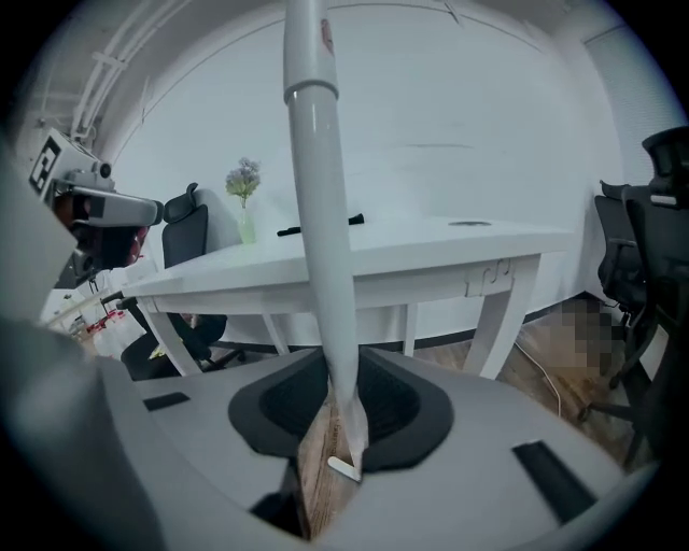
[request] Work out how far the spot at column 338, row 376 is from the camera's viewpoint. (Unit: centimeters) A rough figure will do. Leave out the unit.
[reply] 10
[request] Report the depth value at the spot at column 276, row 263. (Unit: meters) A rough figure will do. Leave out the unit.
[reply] 0.14
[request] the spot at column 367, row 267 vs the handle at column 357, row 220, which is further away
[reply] handle at column 357, row 220
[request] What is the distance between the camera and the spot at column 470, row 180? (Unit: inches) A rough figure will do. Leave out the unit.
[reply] 23
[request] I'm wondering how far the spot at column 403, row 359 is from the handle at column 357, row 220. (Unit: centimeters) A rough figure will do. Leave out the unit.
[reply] 56
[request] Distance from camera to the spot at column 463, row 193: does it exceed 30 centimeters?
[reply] yes
